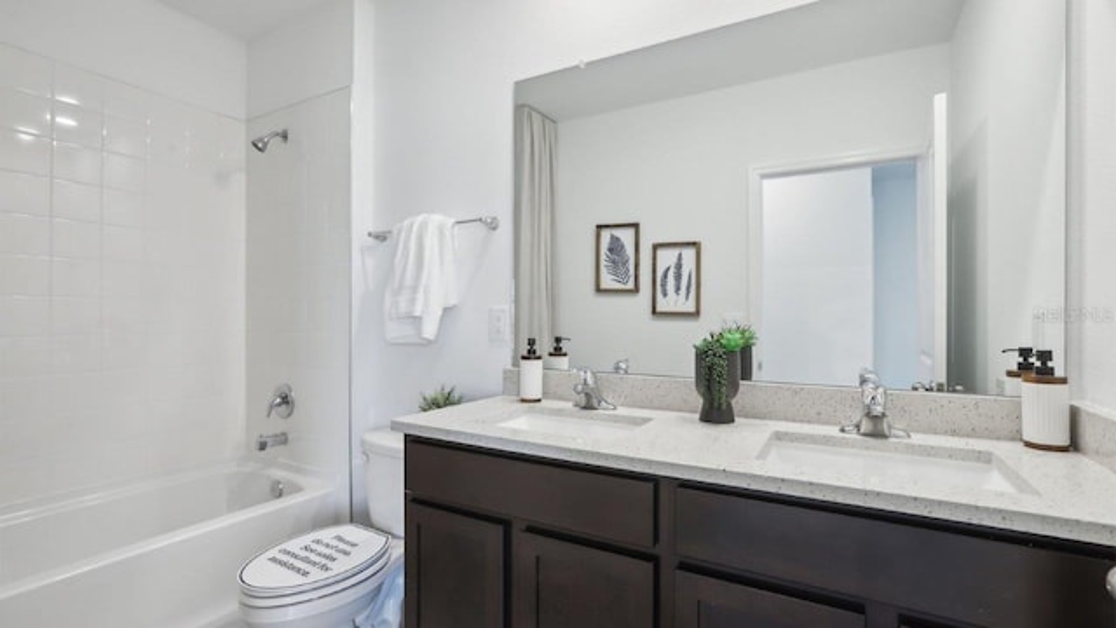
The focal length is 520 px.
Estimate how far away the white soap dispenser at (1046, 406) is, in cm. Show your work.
Edges: (1046, 349), (1045, 450)
True size ≈ 19.5 cm
Apparent size = sqrt((1046 - 1045)^2 + (450 - 349)^2) = 101 px
Distance = focal length * true size / apparent size = 520 * 19.5 / 101 = 100.4 cm
